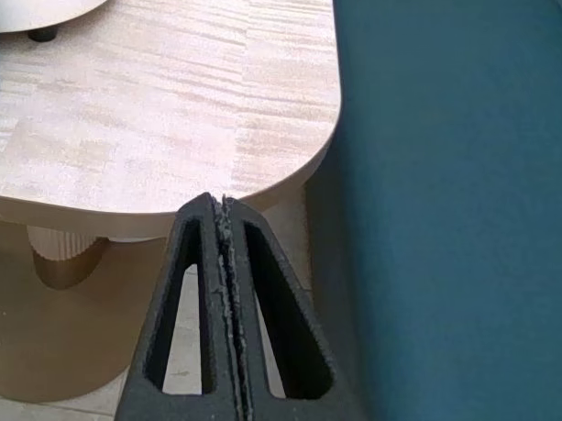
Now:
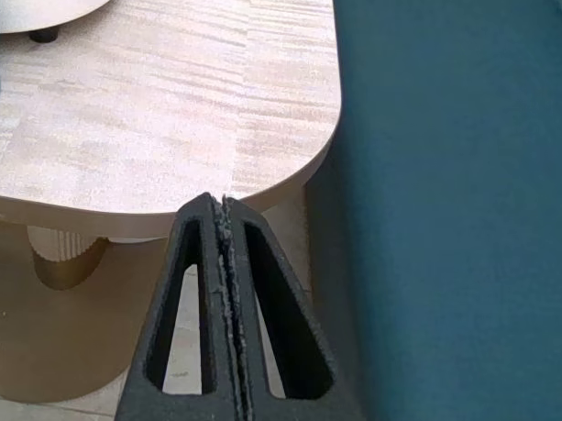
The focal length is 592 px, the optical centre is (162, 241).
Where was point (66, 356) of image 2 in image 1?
[66, 355]
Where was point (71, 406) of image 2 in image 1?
[71, 406]
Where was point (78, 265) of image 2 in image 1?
[78, 264]
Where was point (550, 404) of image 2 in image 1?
[551, 403]
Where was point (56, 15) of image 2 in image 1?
[55, 14]
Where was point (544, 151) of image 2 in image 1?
[544, 150]
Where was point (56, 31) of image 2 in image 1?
[55, 30]
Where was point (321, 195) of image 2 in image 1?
[321, 195]
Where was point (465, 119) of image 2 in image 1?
[465, 118]
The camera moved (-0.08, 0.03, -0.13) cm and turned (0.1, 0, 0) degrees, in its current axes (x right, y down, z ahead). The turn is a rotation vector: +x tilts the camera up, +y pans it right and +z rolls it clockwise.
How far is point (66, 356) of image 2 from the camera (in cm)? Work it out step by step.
Match in image 1: (66, 355)
Lens distortion: small
With the camera's turn undone = (66, 355) rotated by (-0.1, 0, 0) degrees = (66, 356)
Shift in x = 66 − 66 = 0 px, too small to triangulate
Depth ≈ 107.8 cm
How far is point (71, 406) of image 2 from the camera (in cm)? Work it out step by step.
Match in image 1: (71, 406)
Lens distortion: small
With the camera's turn undone = (71, 406) rotated by (-0.1, 0, 0) degrees = (71, 407)
Shift in y = 407 − 406 = 1 px, too small to triangulate
Depth ≈ 102.1 cm
